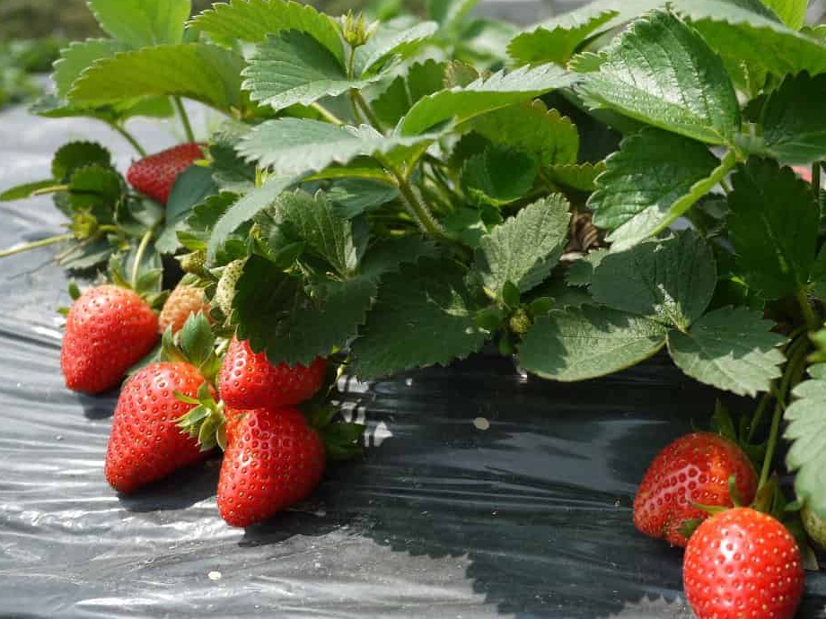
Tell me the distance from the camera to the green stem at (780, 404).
~32 centimetres.

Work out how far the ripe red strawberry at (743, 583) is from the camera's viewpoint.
~28 centimetres.

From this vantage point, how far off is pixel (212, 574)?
~34 centimetres.

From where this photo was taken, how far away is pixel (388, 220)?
~41 centimetres.

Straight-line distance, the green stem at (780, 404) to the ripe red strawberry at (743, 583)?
~6 centimetres.

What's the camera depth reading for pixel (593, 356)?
~32 centimetres.

